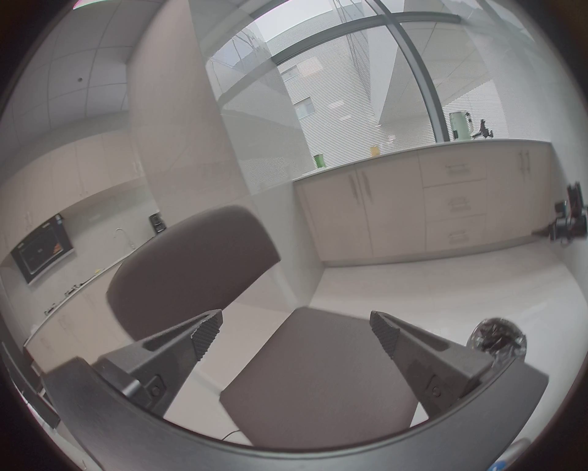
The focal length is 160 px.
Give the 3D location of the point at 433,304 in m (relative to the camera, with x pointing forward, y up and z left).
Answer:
(0.644, -0.378, -0.763)

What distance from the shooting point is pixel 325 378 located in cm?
23.9

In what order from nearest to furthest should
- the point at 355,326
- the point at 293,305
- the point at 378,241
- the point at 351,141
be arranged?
the point at 355,326 → the point at 293,305 → the point at 378,241 → the point at 351,141

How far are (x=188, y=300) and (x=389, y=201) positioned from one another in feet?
3.413

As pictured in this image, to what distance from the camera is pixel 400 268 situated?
39.44 inches

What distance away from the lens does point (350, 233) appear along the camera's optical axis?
106.5cm

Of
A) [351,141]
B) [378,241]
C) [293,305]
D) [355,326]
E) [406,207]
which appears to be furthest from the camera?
[351,141]

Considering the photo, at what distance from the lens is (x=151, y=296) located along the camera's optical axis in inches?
8.12

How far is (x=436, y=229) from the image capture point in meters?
0.792

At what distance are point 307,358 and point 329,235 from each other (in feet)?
3.008

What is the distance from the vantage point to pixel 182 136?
663mm

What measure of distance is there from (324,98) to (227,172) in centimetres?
122.4

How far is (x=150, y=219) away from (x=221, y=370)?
1742 millimetres

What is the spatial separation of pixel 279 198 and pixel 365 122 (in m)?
1.064

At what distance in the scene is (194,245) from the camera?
27.8cm

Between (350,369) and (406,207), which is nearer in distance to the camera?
(350,369)

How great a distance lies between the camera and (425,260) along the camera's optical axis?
952 mm

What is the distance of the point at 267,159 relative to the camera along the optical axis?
2.667 ft

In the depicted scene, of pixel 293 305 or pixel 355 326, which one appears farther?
pixel 293 305

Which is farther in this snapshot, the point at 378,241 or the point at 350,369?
the point at 378,241

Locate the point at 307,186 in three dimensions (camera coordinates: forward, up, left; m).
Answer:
(1.032, 0.324, -0.096)

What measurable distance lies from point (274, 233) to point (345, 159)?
1048 mm

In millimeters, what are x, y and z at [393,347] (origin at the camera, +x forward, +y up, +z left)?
(65, -60, -53)
